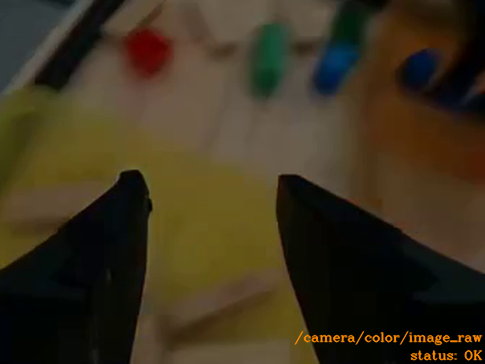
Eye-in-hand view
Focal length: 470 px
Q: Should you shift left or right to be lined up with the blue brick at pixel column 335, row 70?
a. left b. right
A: b
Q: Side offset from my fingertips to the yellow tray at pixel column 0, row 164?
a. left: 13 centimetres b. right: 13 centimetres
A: a
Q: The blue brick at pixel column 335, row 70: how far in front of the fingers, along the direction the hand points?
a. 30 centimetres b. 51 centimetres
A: a
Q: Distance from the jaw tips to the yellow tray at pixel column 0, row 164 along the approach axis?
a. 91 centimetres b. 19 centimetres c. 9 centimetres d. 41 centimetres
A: b
